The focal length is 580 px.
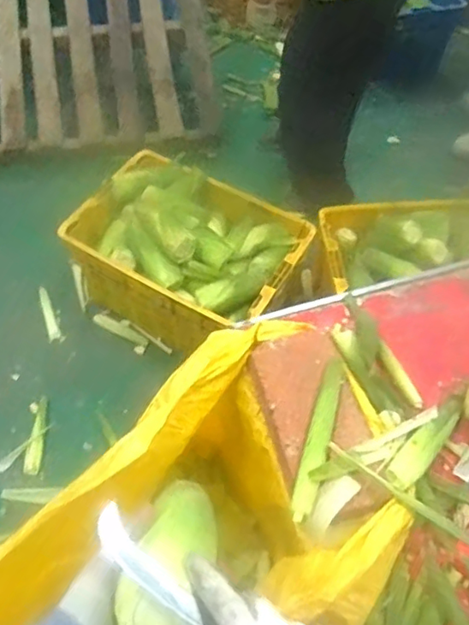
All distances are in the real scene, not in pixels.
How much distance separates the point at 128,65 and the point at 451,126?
118.3 cm

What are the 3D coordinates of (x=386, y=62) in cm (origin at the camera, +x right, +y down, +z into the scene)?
(60.2, -99.0, 224.6)

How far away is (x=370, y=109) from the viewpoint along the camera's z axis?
2096 mm

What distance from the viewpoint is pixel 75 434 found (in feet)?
5.018

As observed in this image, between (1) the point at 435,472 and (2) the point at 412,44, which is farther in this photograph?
(2) the point at 412,44

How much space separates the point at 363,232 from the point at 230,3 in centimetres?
147.3

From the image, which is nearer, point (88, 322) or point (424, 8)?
point (88, 322)

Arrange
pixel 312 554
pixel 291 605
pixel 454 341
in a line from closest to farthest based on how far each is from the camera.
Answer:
pixel 291 605
pixel 312 554
pixel 454 341

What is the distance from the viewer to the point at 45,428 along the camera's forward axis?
1473 millimetres

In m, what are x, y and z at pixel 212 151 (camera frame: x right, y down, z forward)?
(-0.080, -0.588, 2.088)

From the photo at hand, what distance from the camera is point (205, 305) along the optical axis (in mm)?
1374

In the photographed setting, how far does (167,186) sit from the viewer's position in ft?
5.196

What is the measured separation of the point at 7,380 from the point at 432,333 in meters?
1.186

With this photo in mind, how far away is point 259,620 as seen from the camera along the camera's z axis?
1.278 ft

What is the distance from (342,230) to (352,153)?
74.2 cm

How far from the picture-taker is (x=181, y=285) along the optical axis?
4.663ft

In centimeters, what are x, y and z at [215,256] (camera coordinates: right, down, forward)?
(-4.7, -13.6, 140.4)

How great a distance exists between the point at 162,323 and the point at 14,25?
1.308 metres

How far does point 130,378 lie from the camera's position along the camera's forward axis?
5.194ft

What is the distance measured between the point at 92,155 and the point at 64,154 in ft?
0.311

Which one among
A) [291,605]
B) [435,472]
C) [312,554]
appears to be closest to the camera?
[291,605]

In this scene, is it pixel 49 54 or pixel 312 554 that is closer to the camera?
pixel 312 554

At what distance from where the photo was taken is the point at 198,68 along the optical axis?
2.099 metres
